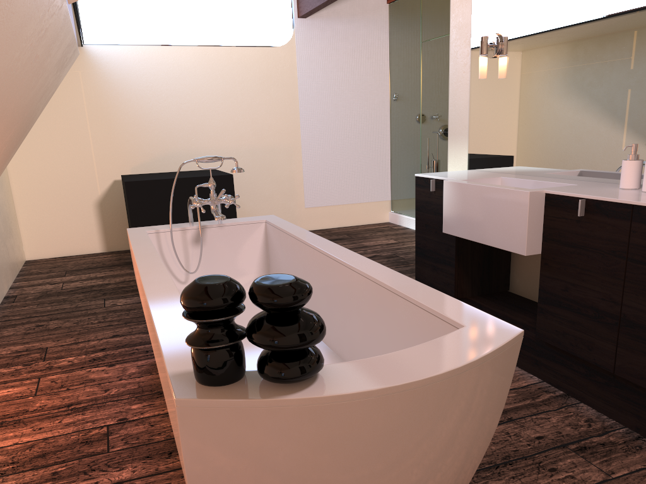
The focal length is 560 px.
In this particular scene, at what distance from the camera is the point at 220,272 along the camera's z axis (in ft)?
9.70

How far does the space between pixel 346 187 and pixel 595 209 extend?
4.39 m

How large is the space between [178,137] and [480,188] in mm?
3822

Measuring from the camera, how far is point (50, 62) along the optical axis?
88.1 inches

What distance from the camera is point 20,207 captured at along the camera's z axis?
519 cm

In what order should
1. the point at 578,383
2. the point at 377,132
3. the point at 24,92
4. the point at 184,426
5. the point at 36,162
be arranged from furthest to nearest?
1. the point at 377,132
2. the point at 36,162
3. the point at 578,383
4. the point at 24,92
5. the point at 184,426

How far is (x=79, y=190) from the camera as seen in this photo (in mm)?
5334

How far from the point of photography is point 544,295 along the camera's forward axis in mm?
2351

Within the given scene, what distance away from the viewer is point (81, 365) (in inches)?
112

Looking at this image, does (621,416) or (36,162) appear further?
(36,162)

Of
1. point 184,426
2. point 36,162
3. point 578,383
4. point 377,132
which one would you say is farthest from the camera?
point 377,132

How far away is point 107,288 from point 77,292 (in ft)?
0.68

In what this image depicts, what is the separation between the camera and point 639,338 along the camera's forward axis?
1.95 m

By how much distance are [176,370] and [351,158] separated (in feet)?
17.5

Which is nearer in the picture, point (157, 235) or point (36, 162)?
point (157, 235)

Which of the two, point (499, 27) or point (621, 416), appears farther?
point (499, 27)

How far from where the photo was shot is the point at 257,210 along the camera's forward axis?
19.7 ft

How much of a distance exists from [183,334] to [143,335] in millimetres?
2009

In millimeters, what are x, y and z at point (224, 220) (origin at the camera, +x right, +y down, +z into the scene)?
(-534, -237, 3042)

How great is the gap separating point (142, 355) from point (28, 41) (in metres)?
1.72

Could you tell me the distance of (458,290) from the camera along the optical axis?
300cm

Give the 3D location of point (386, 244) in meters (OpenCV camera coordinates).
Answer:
(0.61, -0.19, 5.38)

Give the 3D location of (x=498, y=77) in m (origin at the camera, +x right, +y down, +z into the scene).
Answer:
(0.94, -1.00, 2.98)
